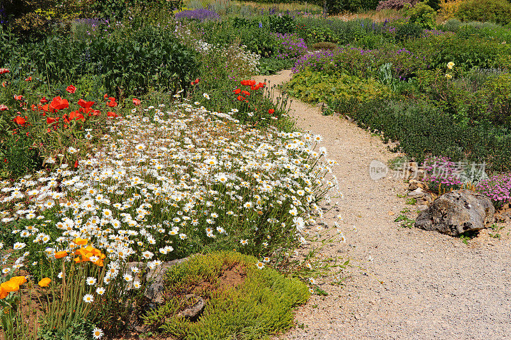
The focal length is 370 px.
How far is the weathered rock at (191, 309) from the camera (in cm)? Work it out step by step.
Edges: (197, 295), (187, 318)
Physical size ≈ 17.4 cm
Apparent size = sqrt((197 - 187)^2 + (318 - 295)^2) = 25 px
Depth = focal length * physical size / apparent size = 370 * 17.4 / 25 = 257.5 cm
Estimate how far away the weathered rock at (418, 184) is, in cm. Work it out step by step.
Edges: (408, 184), (427, 187)
Physical size ≈ 27.9 cm
Apparent size = sqrt((427 - 408)^2 + (187 - 184)^2) = 19 px
Depth = focal length * physical size / apparent size = 370 * 27.9 / 19 = 543.3 cm
